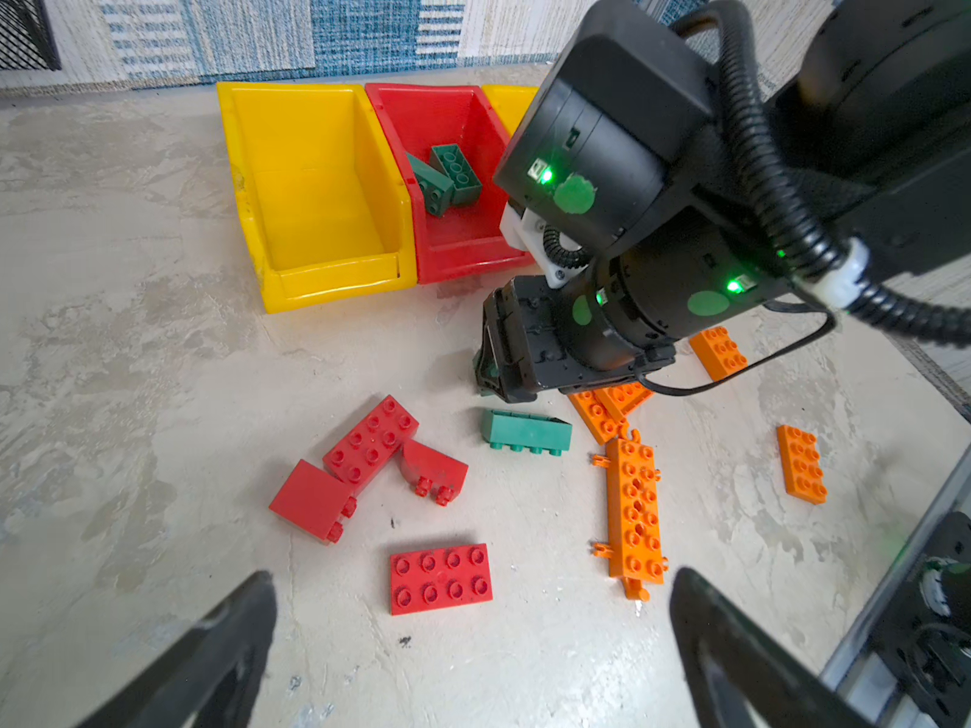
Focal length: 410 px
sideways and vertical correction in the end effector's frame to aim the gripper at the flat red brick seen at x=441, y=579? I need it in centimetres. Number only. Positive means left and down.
[1.7, 14.7]

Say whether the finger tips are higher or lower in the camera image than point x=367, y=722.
Higher

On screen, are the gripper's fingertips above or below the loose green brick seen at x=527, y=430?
Below

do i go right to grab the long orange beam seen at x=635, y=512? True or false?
True

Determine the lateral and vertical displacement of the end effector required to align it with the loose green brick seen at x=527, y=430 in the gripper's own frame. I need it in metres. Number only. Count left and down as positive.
[-0.046, 0.102]

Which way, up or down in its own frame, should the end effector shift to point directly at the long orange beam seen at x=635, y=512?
down

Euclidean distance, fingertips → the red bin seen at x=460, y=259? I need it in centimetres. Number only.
29.5

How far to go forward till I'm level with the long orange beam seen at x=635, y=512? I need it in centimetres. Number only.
16.1

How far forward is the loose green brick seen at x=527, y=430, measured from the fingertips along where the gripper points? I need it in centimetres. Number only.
19.4

